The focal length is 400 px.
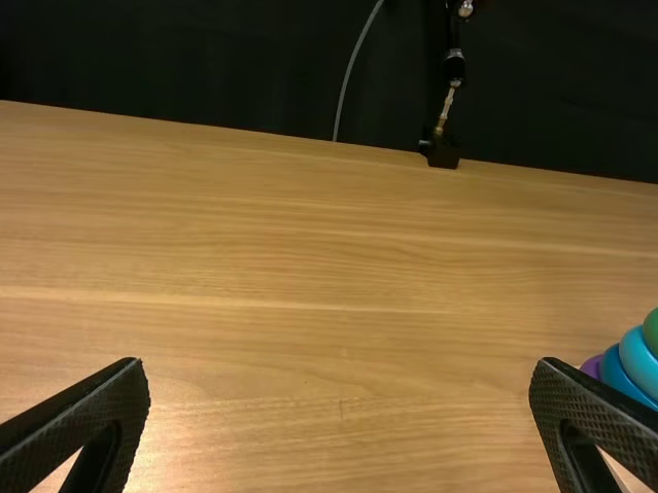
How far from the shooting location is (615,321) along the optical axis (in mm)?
370

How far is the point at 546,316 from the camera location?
358mm

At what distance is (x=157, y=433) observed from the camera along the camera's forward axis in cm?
21.9

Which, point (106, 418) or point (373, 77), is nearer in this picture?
point (106, 418)

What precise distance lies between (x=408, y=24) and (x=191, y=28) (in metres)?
0.323

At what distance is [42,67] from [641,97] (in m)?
0.996

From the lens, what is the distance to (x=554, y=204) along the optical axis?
566 mm

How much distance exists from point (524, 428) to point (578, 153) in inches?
27.01

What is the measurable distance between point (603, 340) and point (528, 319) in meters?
0.066

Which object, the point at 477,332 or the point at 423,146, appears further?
the point at 423,146

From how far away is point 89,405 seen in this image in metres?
0.067

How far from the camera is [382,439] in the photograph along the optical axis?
23.8cm

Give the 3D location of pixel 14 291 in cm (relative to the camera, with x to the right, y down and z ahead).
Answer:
(-21.9, 3.2, 28.0)

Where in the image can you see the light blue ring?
(641, 360)

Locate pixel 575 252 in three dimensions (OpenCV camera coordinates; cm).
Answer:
(28.6, 0.7, 46.3)

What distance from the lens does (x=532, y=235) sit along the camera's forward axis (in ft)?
1.574

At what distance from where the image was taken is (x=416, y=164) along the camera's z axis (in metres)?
0.594

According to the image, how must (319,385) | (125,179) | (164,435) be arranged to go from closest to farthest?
(164,435)
(319,385)
(125,179)
